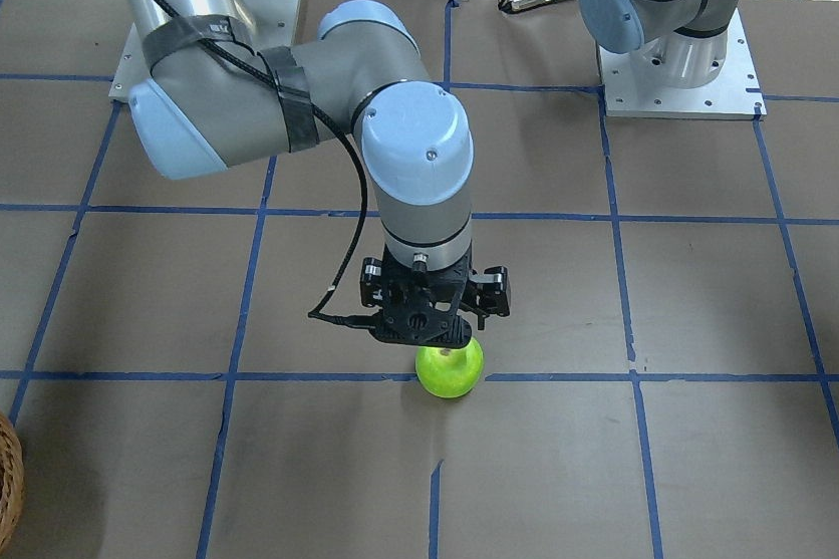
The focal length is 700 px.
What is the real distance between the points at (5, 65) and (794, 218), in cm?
120.1
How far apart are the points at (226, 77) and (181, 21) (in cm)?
5.0
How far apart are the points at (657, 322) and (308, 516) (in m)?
0.482
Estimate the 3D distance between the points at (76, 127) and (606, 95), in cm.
78.8
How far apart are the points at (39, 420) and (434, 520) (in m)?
0.468
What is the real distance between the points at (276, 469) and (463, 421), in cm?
21.8
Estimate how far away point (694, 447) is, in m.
0.827
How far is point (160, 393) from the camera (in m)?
0.828
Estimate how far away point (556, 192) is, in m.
0.999
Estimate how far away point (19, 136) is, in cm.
99.9
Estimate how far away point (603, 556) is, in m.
0.758
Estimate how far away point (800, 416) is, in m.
0.850
